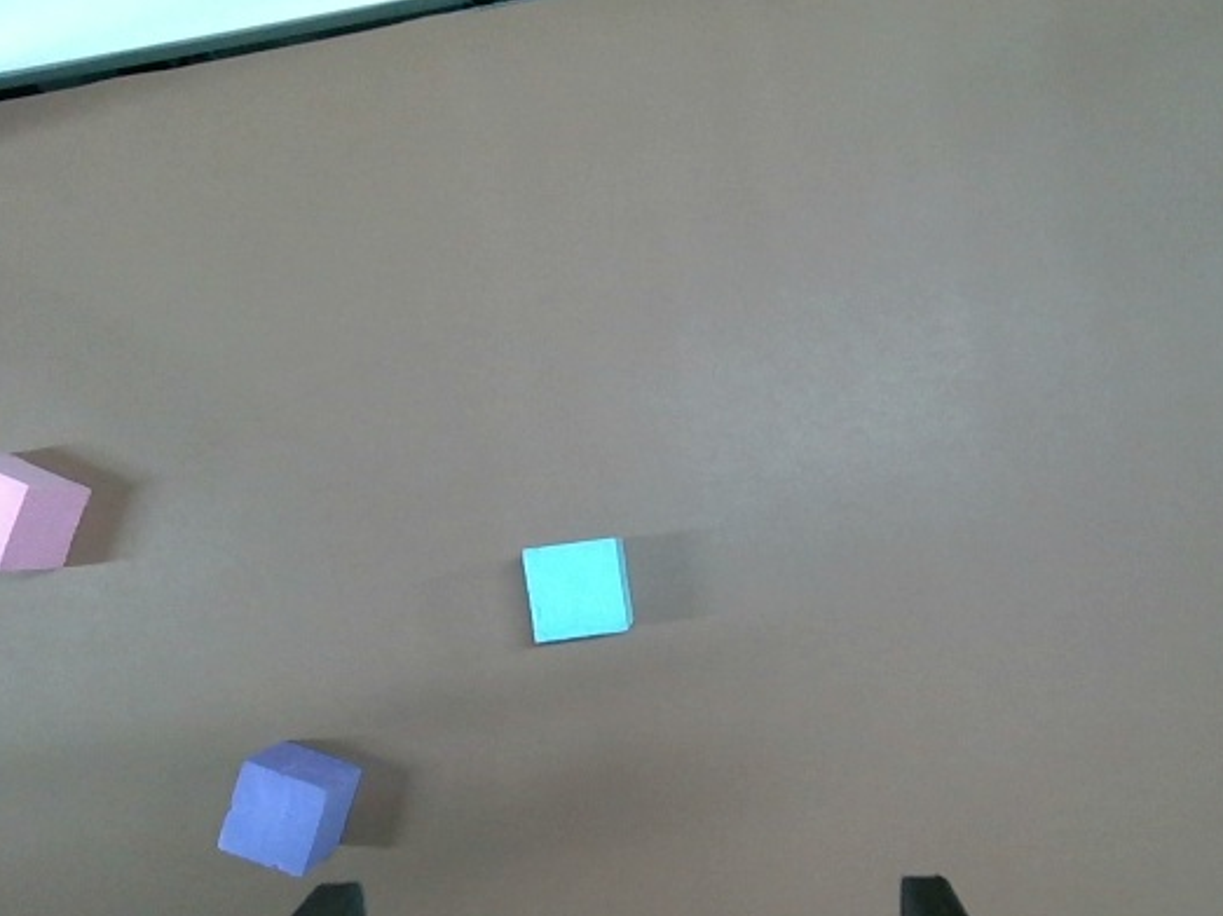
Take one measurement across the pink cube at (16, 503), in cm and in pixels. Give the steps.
Actual span ≈ 7.6 cm
Edges: (16, 458), (16, 570)
Apparent span = 570 − 458 = 112 px
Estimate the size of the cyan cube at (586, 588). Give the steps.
Actual span ≈ 6.4 cm
Edges: (527, 596), (629, 583)
Apparent span = √((629 − 527)² + (596 − 583)²) = 103 px
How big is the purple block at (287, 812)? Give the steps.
Actual span ≈ 8.0 cm
Edges: (269, 867), (309, 747)
Apparent span = √((309 − 269)² + (867 − 747)²) = 126 px
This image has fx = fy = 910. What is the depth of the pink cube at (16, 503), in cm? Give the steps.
Depth = focal length × actual span ÷ apparent span = 910 × 7.6 ÷ 112 = 61.8 cm
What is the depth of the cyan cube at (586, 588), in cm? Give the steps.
Depth = focal length × actual span ÷ apparent span = 910 × 6.4 ÷ 103 = 56.5 cm
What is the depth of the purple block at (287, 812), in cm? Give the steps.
Depth = focal length × actual span ÷ apparent span = 910 × 8.0 ÷ 126 = 57.8 cm
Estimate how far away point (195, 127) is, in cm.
61.8
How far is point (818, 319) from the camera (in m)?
0.619
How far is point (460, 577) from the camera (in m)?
0.628
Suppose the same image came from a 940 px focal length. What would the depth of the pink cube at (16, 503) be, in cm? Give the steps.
Depth = focal length × actual span ÷ apparent span = 940 × 7.6 ÷ 112 = 63.8 cm
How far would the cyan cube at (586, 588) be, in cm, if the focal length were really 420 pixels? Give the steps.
Depth = focal length × actual span ÷ apparent span = 420 × 6.4 ÷ 103 = 26.1 cm
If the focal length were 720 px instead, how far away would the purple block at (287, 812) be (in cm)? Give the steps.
Depth = focal length × actual span ÷ apparent span = 720 × 8.0 ÷ 126 = 45.7 cm
